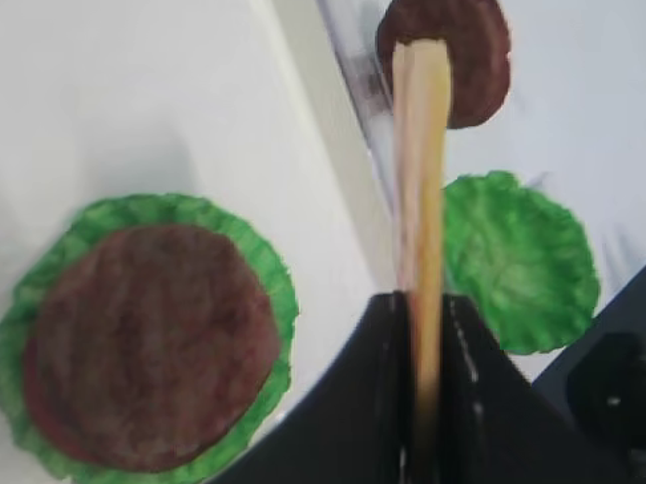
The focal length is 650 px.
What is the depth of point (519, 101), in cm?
51.4
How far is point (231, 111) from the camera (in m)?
0.328
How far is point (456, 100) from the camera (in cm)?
36.7
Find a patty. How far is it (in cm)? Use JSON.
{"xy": [156, 341], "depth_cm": 24.0}
